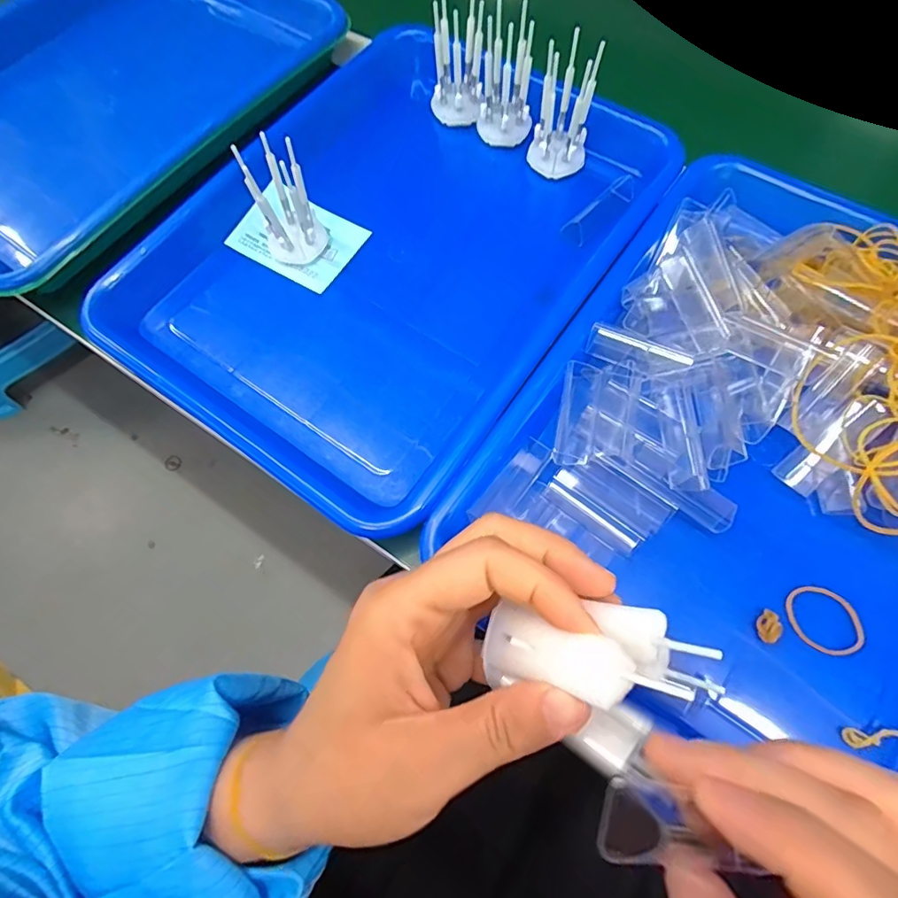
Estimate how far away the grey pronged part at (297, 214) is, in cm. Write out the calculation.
Endpoints: (260, 133), (312, 263)
Physical size ≈ 8.6 cm
Size in the image = √((312 - 260)² + (263 - 133)²) = 140 px
Focal length ≈ 500 px
Depth = focal length × physical size / size in the image = 500 × 8.6 / 140 = 30.7 cm
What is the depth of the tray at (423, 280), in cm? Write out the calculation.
Endpoints: (609, 102), (309, 504)
Physical size ≈ 32.5 cm
Size in the image = √((609 - 309)² + (504 - 102)²) = 502 px
Depth = focal length × physical size / size in the image = 500 × 32.5 / 502 = 32.4 cm
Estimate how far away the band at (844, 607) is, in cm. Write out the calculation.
Endpoints: (787, 621), (861, 621)
Physical size ≈ 3.5 cm
Size in the image = 861 - 787 = 74 px
Depth = focal length × physical size / size in the image = 500 × 3.5 / 74 = 23.6 cm
